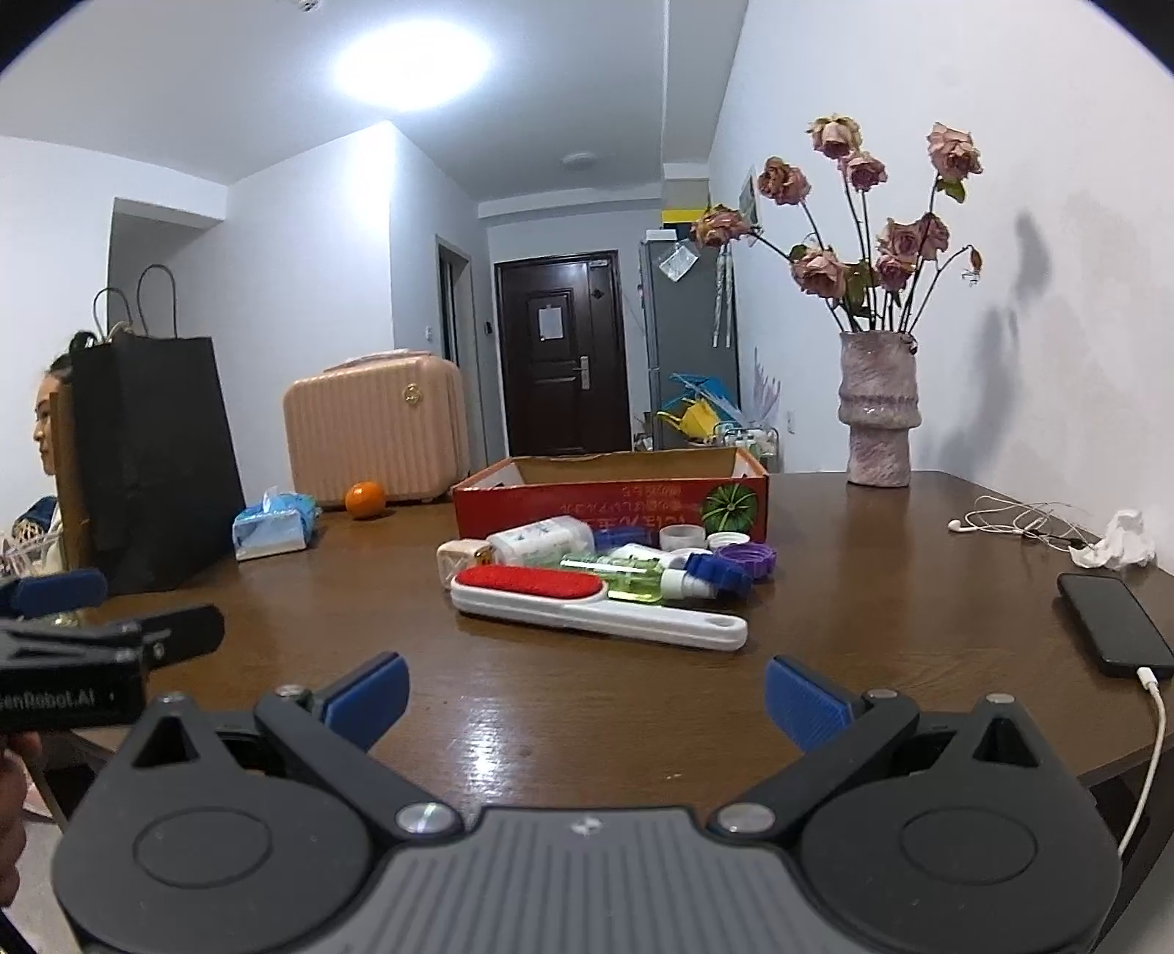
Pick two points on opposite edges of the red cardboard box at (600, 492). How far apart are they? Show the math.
Physical span ≈ 32.6 cm
Edges: (453, 491), (767, 494)
Apparent span = √((767 − 453)² + (494 − 491)²) = 314 px
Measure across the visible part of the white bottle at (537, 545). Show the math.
Physical span ≈ 8.7 cm
Edges: (496, 557), (591, 531)
Apparent span = √((591 − 496)² + (557 − 531)²) = 98 px
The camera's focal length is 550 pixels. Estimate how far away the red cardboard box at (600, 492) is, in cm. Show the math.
Depth = focal length × physical span ÷ apparent span = 550 × 32.6 ÷ 314 = 57.1 cm
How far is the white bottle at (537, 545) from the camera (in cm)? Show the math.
Depth = focal length × physical span ÷ apparent span = 550 × 8.7 ÷ 98 = 48.8 cm
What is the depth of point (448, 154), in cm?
320.0
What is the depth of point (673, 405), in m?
3.145
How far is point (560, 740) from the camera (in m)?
0.267
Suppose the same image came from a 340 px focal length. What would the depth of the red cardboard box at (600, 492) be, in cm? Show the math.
Depth = focal length × physical span ÷ apparent span = 340 × 32.6 ÷ 314 = 35.3 cm
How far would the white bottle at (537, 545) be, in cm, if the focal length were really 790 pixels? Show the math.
Depth = focal length × physical span ÷ apparent span = 790 × 8.7 ÷ 98 = 70.1 cm
